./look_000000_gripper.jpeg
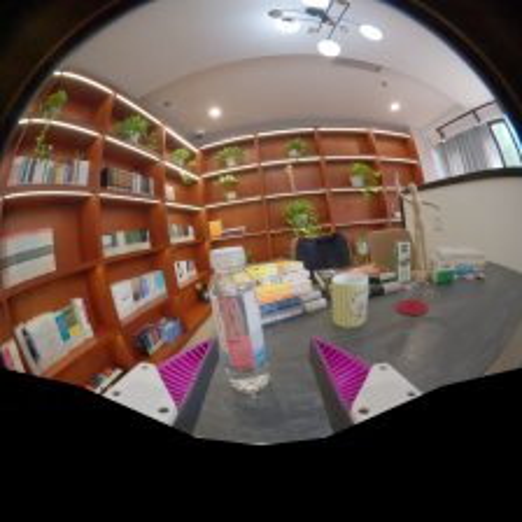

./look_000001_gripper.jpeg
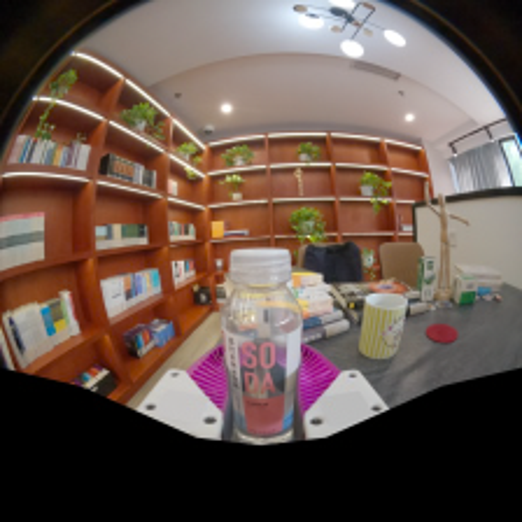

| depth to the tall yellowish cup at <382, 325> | 0.25 m |
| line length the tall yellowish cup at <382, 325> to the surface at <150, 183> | 1.87 m |
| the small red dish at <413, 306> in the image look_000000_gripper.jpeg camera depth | 0.37 m |
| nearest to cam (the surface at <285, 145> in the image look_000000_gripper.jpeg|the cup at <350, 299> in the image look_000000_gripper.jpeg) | The cup at <350, 299> in the image look_000000_gripper.jpeg |
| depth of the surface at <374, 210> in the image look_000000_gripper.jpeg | 2.37 m |
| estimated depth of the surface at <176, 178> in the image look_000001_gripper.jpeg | 2.04 m |
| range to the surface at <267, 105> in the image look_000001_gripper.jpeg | 1.78 m |
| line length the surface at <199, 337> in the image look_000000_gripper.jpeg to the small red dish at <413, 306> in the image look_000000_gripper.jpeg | 2.07 m |
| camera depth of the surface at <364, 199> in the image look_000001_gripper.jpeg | 2.13 m |
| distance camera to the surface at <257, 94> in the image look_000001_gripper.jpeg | 1.56 m |
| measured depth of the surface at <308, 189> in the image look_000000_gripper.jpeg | 2.37 m |
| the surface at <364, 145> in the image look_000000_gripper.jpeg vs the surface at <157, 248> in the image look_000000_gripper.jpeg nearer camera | The surface at <157, 248> in the image look_000000_gripper.jpeg |
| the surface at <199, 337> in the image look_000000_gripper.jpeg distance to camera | 2.01 m |
